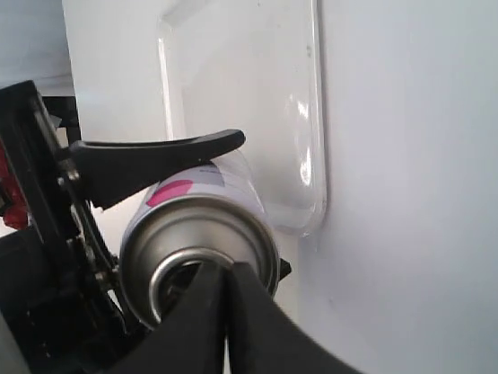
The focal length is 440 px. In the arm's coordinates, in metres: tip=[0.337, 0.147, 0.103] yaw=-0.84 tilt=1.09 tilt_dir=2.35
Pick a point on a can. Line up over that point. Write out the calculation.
Can: at (203, 215)
Spot straight below the gripper: (491, 234)
Gap right in the picture ~ -0.027 m
Gap up in the picture ~ 0.020 m
Picture right, in the arm's axes = (cos(yaw), sin(yaw)) = (cos(-0.84), sin(-0.84)) = (0.667, -0.745)
Picture up, in the arm's axes = (-sin(yaw), cos(yaw)) = (0.745, 0.667)
Move = gap right * picture right + gap up * picture up = -0.027 * (0.667, -0.745) + 0.020 * (0.745, 0.667) = (-0.003, 0.033) m
Goal = tip + move = (0.337, 0.147) + (-0.003, 0.033) = (0.334, 0.180) m
Distance to move = sqrt((-0.003)**2 + 0.033**2) = 0.033 m
Lined up already (within 0.02 m)? 0.033 >= 0.02, so no
